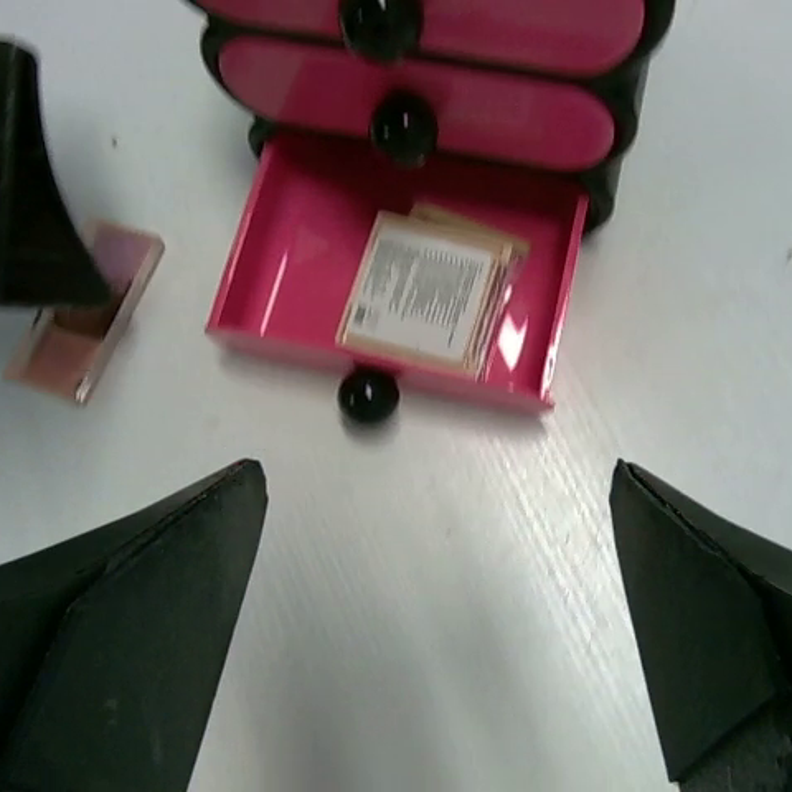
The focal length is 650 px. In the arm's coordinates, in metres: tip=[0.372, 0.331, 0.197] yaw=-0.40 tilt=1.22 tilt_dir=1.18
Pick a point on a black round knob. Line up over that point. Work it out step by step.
Black round knob: at (381, 28)
Going straight down, the gripper lands at: (460, 558)
Gap right in the picture ~ -0.023 m
Gap up in the picture ~ 0.160 m
Picture right, in the arm's axes = (cos(yaw), sin(yaw)) = (cos(-0.40), sin(-0.40)) = (0.921, -0.389)
Picture up, in the arm's axes = (-sin(yaw), cos(yaw)) = (0.389, 0.921)
Move = gap right * picture right + gap up * picture up = -0.023 * (0.921, -0.389) + 0.160 * (0.389, 0.921) = (0.041, 0.156) m
Goal = tip + move = (0.372, 0.331) + (0.041, 0.156) = (0.413, 0.487) m
Distance to move = sqrt(0.041**2 + 0.156**2) = 0.161 m
Lined up before moving (within 0.02 m)? 0.161 >= 0.02, so no
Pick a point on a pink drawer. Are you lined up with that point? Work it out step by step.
Pink drawer: at (520, 119)
Going straight down, the gripper lands at: (460, 558)
Gap right in the picture ~ 0.028 m
Gap up in the picture ~ 0.173 m
Picture right, in the arm's axes = (cos(yaw), sin(yaw)) = (cos(-0.40), sin(-0.40)) = (0.921, -0.389)
Picture up, in the arm's axes = (-sin(yaw), cos(yaw)) = (0.389, 0.921)
Move = gap right * picture right + gap up * picture up = 0.028 * (0.921, -0.389) + 0.173 * (0.389, 0.921) = (0.093, 0.148) m
Goal = tip + move = (0.372, 0.331) + (0.093, 0.148) = (0.465, 0.479) m
Distance to move = sqrt(0.093**2 + 0.148**2) = 0.175 m
Lined up (within 0.02 m)? 0.175 >= 0.02, so no
